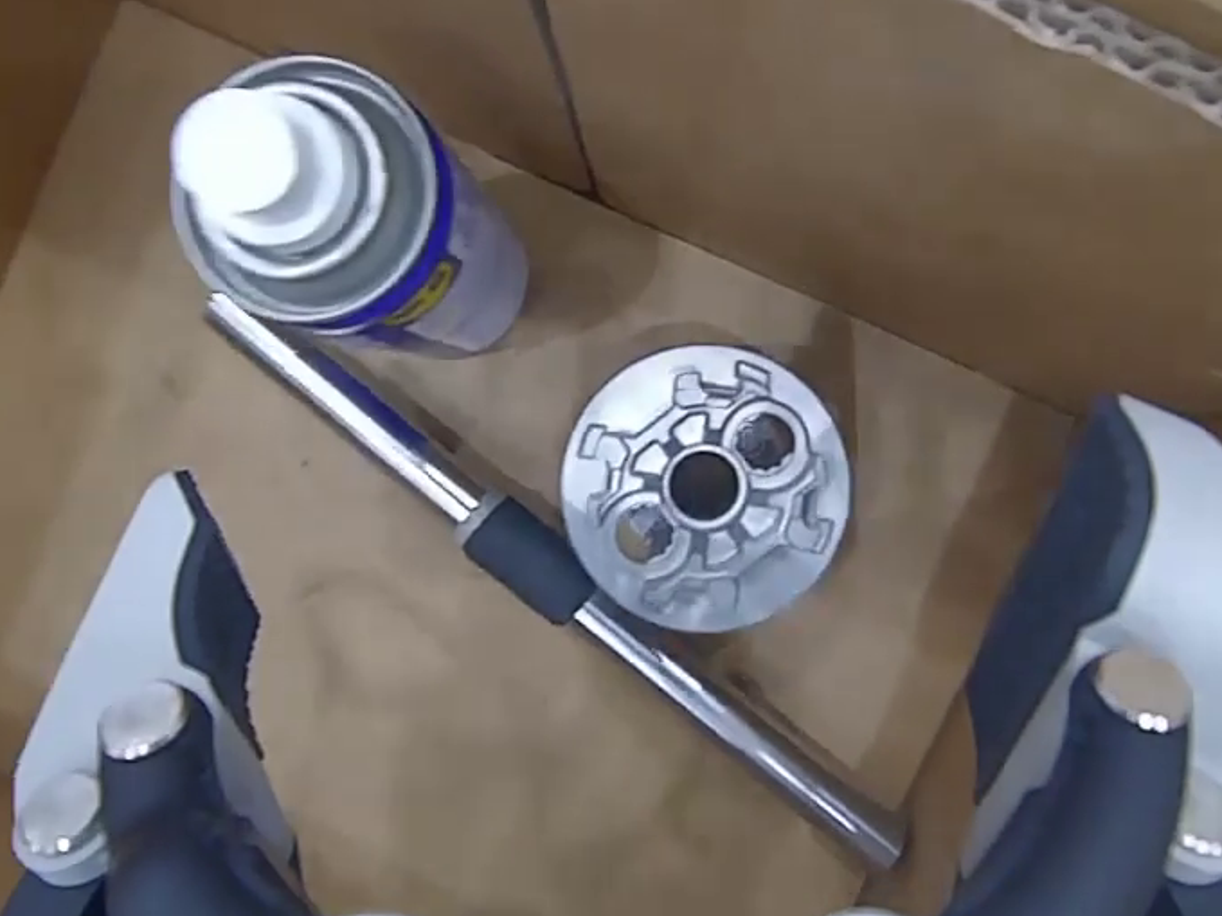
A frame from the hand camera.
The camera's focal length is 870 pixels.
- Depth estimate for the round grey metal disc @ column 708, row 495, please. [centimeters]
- 21.0 cm
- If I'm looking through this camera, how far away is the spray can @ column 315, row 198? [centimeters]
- 13.0 cm
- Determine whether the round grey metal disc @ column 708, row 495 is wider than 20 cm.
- No
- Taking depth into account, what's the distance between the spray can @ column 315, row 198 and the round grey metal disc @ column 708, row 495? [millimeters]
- 116 mm
